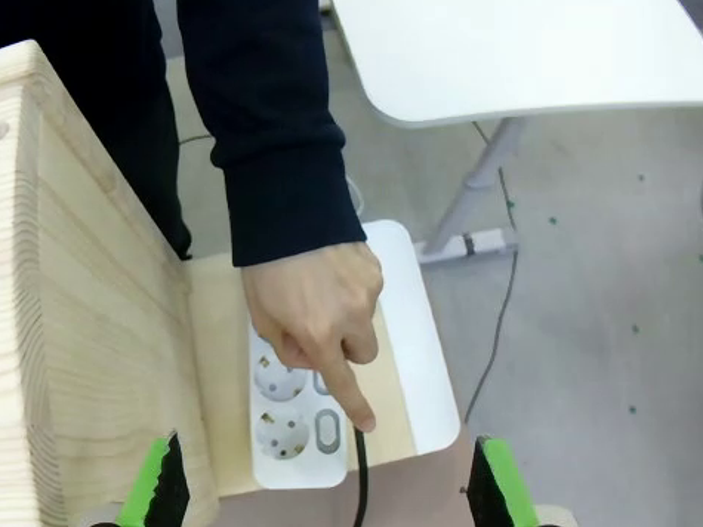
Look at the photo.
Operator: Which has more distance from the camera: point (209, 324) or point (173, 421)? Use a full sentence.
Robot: Between point (173, 421) and point (209, 324), the more distant from the lens is point (209, 324).
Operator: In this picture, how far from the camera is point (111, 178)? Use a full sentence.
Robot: The camera sees point (111, 178) at a depth of 0.25 metres.
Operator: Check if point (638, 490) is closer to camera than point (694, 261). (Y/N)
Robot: Y
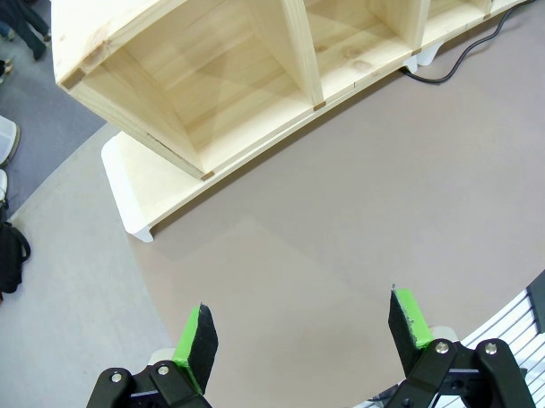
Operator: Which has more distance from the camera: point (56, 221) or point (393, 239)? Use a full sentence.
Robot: Between point (393, 239) and point (56, 221), the more distant from the lens is point (56, 221).
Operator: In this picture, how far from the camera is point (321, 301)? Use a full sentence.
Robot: The camera sees point (321, 301) at a depth of 0.45 metres.
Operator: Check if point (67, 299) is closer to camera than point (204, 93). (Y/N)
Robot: N
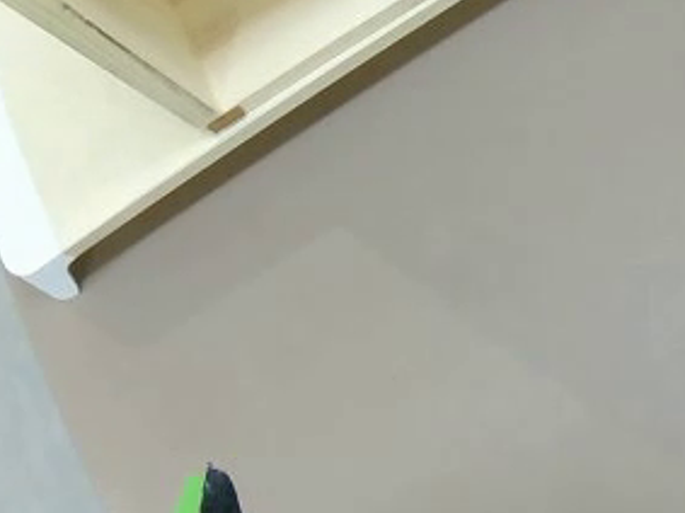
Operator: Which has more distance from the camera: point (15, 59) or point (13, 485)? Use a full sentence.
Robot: Between point (13, 485) and point (15, 59), the more distant from the lens is point (13, 485).
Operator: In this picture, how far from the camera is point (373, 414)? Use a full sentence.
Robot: The camera sees point (373, 414) at a depth of 0.48 metres.
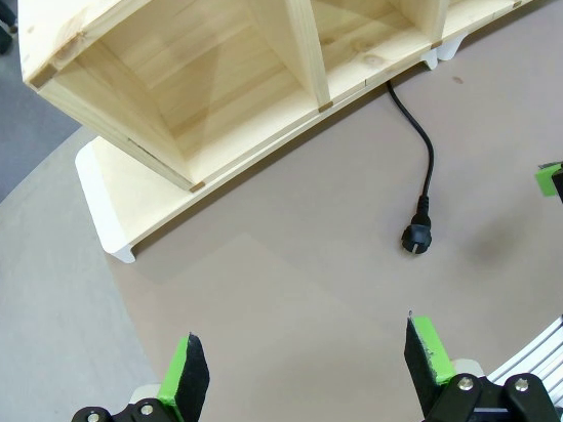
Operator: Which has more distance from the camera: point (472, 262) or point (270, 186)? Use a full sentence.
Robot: Between point (270, 186) and point (472, 262), the more distant from the lens is point (270, 186).
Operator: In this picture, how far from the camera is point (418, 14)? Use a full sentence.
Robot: The camera sees point (418, 14) at a depth of 0.42 metres.
